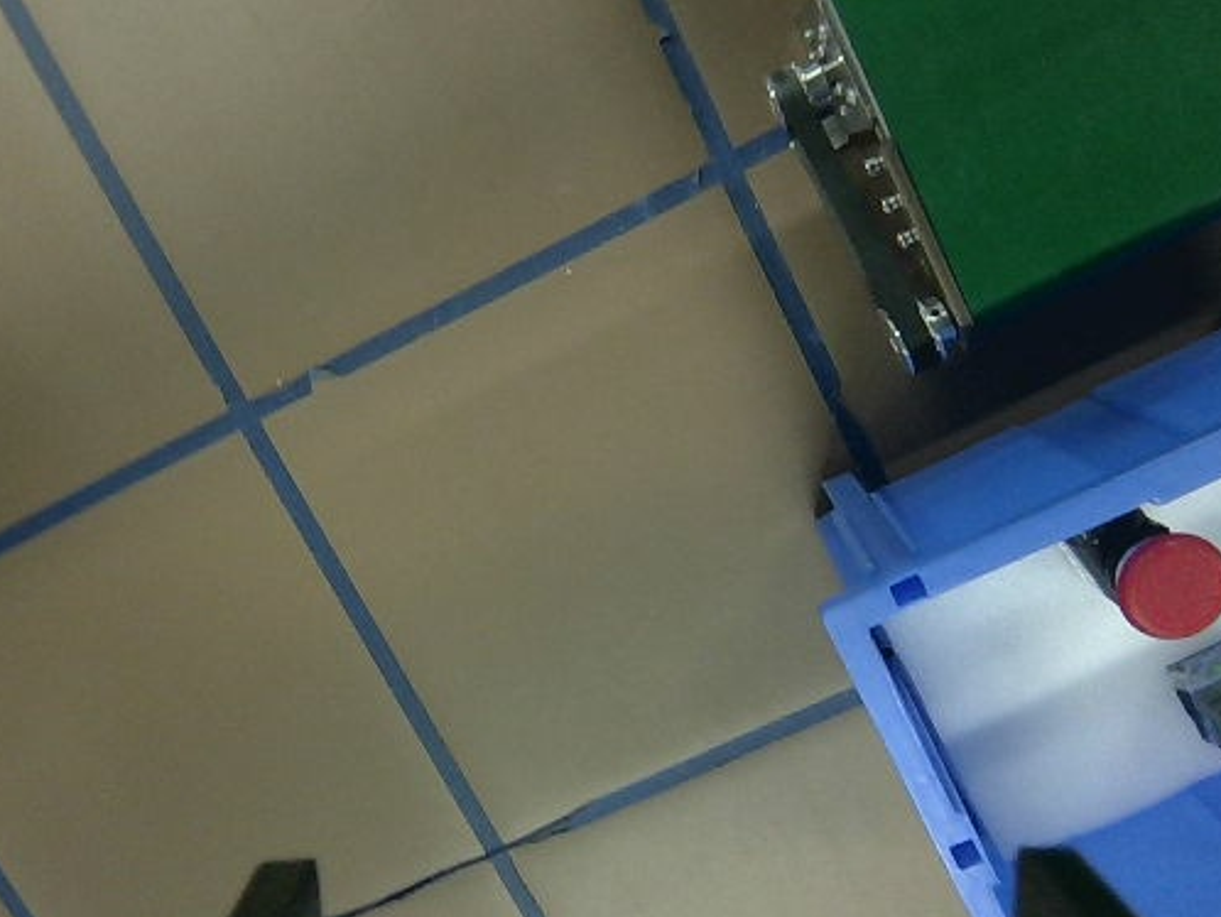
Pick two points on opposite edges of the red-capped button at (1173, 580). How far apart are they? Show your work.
Real size ≈ 3.8 cm
Endpoints: (1173, 533), (1173, 638)
Size in pixels = 638 - 533 = 105 px
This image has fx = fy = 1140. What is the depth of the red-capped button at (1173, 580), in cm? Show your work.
Depth = focal length · real size / size in pixels = 1140 · 3.8 / 105 = 41.3 cm
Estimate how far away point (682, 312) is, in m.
0.491
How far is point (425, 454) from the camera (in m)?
0.515
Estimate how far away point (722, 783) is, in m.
0.538
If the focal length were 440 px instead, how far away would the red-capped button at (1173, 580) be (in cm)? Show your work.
Depth = focal length · real size / size in pixels = 440 · 3.8 / 105 = 15.9 cm
